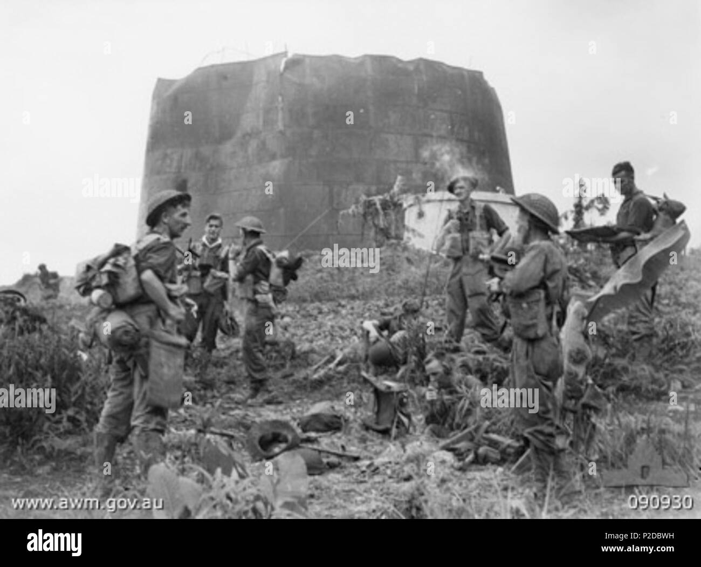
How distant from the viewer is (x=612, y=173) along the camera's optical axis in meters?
8.62

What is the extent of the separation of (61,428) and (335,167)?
898 centimetres

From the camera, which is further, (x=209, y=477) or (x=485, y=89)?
(x=485, y=89)

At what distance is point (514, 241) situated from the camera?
20.0 feet

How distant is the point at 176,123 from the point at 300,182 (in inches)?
103

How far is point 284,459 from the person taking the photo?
5.02 metres

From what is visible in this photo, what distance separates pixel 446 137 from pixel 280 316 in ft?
19.4

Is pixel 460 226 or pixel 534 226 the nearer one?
pixel 534 226

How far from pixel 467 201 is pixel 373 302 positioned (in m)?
3.02

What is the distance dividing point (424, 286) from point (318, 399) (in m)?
2.10

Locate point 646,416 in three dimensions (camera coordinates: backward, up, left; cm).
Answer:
(-674, -94, -210)

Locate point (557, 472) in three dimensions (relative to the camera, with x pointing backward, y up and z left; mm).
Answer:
(-5535, -1101, -1203)

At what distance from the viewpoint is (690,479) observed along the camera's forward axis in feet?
18.3

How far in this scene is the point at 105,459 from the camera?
18.9 feet

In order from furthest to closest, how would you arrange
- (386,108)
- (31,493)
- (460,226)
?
(386,108)
(460,226)
(31,493)

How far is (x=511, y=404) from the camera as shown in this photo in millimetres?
6062

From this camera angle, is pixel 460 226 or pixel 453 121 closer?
pixel 460 226

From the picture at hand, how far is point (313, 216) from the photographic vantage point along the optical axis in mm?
15016

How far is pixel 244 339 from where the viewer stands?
362 inches

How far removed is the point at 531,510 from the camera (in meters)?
5.12

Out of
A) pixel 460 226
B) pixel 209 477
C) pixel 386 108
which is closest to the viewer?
pixel 209 477

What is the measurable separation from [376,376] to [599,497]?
241 cm

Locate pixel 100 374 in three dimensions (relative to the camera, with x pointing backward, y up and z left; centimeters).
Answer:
(-739, -71, 195)
